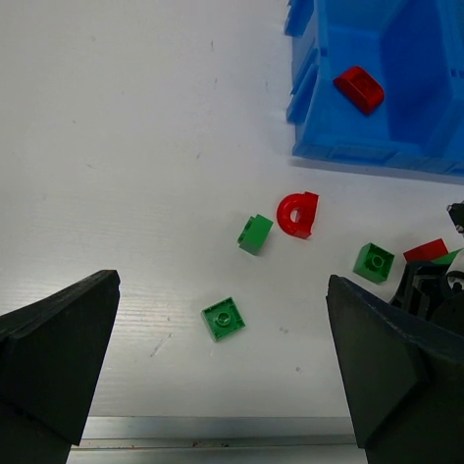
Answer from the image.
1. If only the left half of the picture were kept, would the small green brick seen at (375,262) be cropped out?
yes
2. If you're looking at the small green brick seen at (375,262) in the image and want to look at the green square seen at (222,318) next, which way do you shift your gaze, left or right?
left
